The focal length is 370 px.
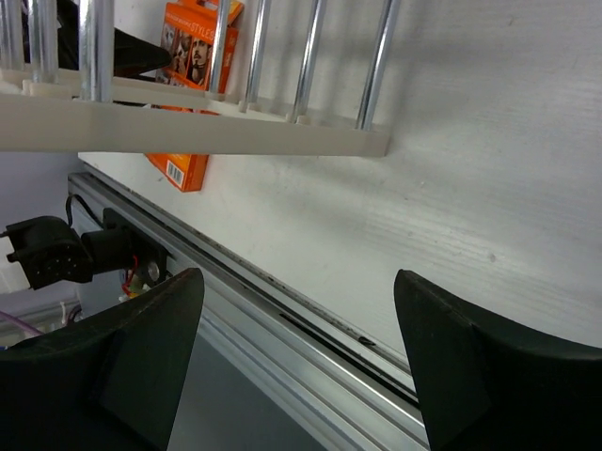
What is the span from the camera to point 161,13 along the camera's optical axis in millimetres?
432

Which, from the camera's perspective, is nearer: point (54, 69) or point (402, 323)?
point (402, 323)

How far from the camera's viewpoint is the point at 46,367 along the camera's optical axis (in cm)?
5.7

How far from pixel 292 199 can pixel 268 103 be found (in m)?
0.088

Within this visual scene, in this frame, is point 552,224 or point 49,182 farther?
point 49,182

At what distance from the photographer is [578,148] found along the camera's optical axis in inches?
7.20

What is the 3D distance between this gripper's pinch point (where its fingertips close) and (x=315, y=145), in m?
0.082

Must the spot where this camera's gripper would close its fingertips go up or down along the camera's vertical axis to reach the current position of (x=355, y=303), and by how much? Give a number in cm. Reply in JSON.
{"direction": "down", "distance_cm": 4.4}

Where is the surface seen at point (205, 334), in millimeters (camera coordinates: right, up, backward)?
(-114, -134, -450)

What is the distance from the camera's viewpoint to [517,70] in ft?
0.644

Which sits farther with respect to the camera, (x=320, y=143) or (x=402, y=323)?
(x=320, y=143)

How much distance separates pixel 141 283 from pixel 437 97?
18.93 inches

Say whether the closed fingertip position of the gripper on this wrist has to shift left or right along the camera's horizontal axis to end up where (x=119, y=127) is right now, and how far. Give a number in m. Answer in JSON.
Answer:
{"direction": "left", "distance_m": 0.057}

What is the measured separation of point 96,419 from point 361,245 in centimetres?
22.6

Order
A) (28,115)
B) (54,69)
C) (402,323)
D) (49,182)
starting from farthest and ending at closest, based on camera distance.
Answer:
(49,182)
(54,69)
(402,323)
(28,115)

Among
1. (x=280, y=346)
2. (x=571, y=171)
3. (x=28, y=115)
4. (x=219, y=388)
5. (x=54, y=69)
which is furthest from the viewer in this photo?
(x=219, y=388)

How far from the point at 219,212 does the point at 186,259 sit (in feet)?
0.327

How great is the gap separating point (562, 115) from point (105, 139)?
0.209 m

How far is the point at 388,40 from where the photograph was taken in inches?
8.60

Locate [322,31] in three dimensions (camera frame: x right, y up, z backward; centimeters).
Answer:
(1.8, 14.7, -28.0)

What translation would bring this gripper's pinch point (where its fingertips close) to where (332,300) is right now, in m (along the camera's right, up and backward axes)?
(0.031, -0.044, -0.157)

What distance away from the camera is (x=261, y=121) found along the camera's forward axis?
0.555 feet

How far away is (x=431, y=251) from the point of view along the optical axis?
24.2 cm

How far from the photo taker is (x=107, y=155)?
1.947 ft

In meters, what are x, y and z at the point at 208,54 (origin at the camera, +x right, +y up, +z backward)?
(-0.085, 0.161, -0.347)

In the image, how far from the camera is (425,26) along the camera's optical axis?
22.7cm

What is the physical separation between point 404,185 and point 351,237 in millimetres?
60
